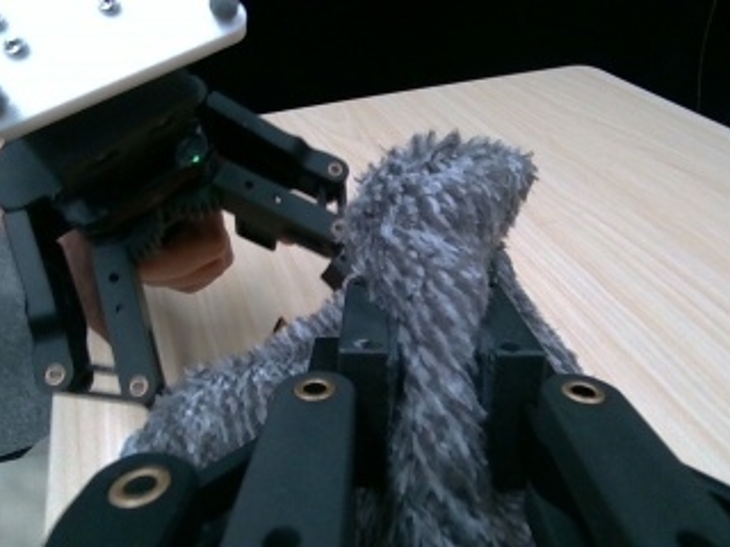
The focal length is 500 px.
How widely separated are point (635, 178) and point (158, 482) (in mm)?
449

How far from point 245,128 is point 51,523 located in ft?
0.59

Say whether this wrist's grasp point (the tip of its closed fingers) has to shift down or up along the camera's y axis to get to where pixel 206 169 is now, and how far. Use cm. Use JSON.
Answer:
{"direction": "up", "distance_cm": 4.1}

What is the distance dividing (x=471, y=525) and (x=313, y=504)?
32mm

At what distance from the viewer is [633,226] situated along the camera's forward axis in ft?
1.18

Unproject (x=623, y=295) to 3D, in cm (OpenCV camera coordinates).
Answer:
(16.1, 1.3, 30.6)

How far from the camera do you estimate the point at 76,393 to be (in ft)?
0.47

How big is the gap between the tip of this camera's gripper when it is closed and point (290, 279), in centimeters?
21.5

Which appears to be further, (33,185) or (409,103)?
(409,103)

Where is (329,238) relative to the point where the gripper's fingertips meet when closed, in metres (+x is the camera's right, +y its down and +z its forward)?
(-0.022, -0.019, 0.058)

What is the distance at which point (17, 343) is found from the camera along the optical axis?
45.95 inches

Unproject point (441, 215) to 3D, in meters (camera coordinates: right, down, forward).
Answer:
(0.013, -0.010, 0.084)

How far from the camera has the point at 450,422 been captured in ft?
0.24

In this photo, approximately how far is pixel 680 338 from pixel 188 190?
27.2cm

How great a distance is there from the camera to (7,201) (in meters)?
0.15

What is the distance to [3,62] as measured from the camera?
110 mm

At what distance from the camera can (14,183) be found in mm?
151

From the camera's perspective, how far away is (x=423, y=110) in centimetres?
51.8

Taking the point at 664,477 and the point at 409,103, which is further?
the point at 409,103

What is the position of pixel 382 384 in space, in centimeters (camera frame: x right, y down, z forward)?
(0.3, 1.6, 7.3)

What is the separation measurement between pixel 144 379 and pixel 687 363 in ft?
0.88

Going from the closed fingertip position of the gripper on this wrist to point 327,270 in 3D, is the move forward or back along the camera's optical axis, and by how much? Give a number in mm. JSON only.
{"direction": "forward", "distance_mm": 67}

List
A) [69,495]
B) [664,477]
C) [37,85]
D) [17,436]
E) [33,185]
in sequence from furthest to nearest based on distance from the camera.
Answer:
[17,436] → [69,495] → [33,185] → [37,85] → [664,477]

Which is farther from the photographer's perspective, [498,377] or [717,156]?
[717,156]

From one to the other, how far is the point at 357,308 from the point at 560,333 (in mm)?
229

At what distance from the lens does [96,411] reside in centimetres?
24.4

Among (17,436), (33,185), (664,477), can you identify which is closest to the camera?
(664,477)
